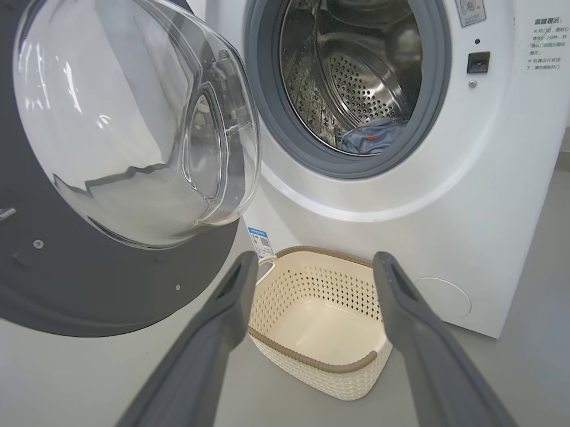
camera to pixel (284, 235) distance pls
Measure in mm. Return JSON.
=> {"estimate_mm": 631}
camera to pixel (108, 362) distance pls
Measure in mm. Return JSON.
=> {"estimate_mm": 621}
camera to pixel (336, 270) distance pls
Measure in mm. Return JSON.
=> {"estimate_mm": 556}
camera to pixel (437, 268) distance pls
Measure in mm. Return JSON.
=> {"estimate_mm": 432}
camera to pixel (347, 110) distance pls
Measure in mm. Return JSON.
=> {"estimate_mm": 707}
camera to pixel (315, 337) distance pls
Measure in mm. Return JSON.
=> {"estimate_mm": 554}
